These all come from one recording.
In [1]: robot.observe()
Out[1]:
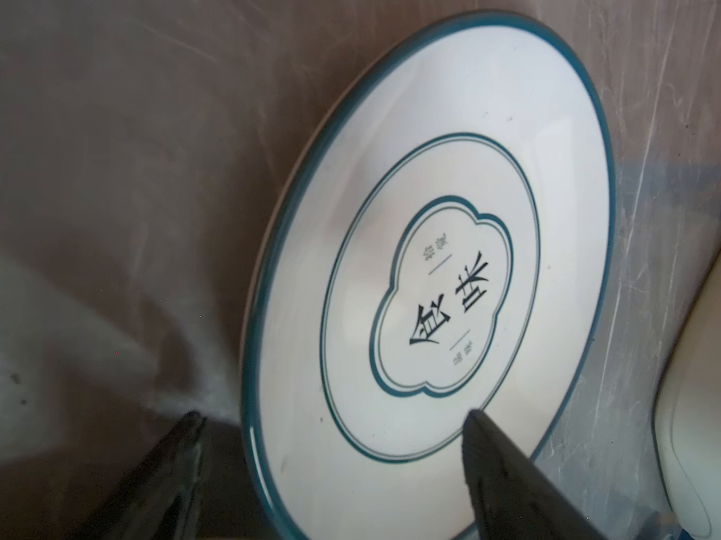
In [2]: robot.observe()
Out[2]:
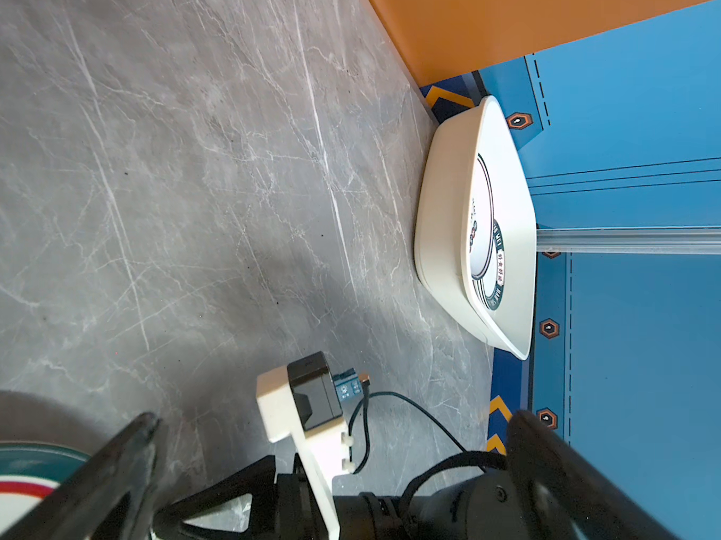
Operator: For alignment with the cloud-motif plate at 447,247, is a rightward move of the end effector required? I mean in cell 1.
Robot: yep
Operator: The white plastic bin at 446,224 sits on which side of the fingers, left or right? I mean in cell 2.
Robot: Aligning the TCP with the white plastic bin at 446,224 requires a shift to the right.
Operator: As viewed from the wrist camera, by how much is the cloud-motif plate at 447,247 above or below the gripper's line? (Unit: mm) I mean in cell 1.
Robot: In the end effector frame, the vertical misalignment between the approach axis and the cloud-motif plate at 447,247 is 14 millimeters up.
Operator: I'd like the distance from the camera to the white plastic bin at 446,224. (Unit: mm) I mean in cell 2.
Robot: The depth of the white plastic bin at 446,224 is 482 millimeters.
